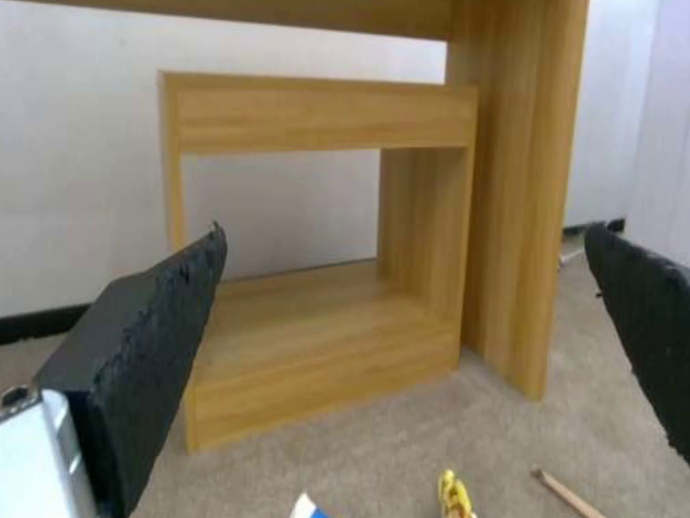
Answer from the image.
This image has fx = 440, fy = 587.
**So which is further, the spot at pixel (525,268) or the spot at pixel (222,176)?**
The spot at pixel (222,176).

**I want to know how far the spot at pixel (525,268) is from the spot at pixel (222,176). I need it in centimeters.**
About 78.6 centimetres.

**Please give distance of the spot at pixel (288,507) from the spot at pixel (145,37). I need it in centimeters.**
About 86.1 centimetres.

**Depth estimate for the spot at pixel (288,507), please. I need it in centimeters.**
About 69.0 centimetres.

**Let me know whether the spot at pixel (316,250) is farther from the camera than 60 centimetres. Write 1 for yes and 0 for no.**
1

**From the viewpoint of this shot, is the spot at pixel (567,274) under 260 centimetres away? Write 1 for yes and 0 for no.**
1

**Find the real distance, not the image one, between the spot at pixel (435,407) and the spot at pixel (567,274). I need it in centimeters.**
About 88.9 centimetres.

